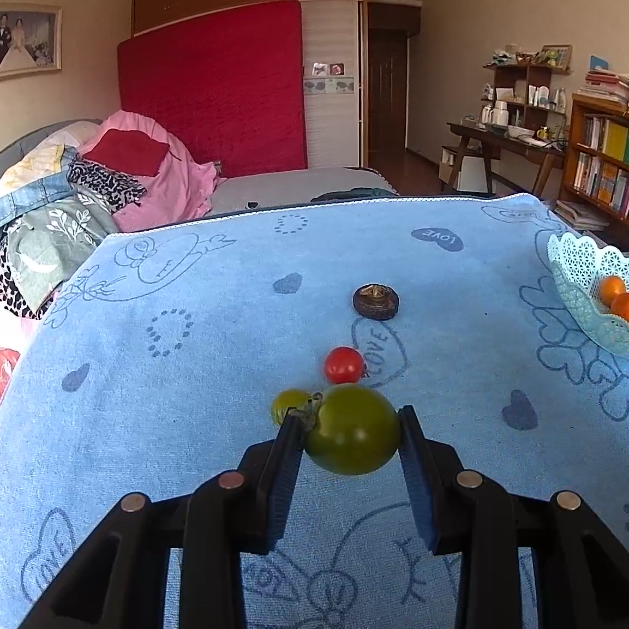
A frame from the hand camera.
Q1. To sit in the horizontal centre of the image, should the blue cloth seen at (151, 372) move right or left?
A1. right

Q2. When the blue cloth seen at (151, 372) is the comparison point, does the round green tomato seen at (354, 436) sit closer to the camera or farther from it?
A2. closer

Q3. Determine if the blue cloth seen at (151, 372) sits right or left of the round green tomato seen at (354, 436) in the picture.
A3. left

